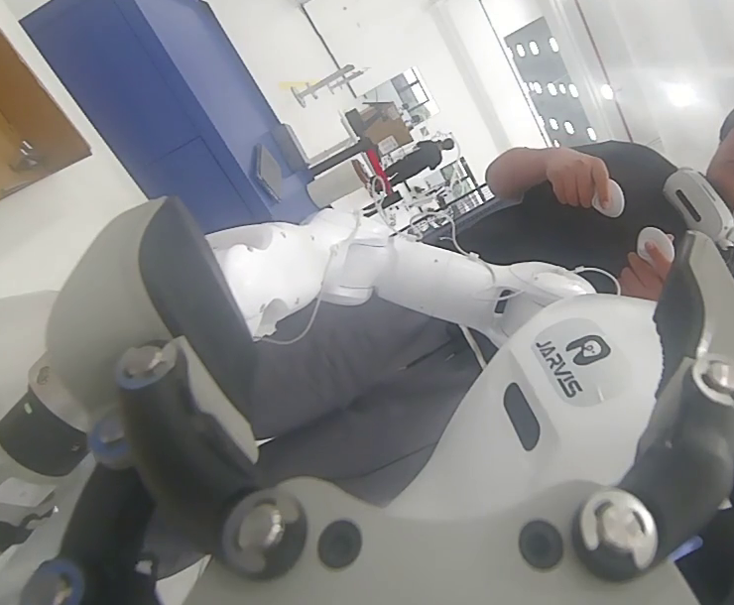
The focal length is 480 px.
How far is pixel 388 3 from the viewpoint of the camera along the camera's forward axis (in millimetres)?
5792

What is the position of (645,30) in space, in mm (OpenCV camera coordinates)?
(3223, -3146, 4657)

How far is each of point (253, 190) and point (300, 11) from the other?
6.151m

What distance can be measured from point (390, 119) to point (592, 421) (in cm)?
337.6

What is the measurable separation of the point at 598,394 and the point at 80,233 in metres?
0.654

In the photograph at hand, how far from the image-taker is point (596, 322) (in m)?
0.389

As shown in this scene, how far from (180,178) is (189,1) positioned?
19.85 inches

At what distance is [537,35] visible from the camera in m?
5.870

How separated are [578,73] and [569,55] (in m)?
0.294

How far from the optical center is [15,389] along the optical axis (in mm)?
500

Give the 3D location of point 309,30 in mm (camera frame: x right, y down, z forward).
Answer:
(-795, -3533, 5883)

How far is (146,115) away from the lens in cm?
83.9

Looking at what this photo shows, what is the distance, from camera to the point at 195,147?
0.850m

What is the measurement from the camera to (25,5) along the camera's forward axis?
2.013 m

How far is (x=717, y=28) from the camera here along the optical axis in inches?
149.57

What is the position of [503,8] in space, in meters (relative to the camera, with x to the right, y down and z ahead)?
(1.847, -4.080, 5.851)

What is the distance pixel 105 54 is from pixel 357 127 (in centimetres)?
271.7

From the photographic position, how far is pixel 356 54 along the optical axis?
6.007 metres
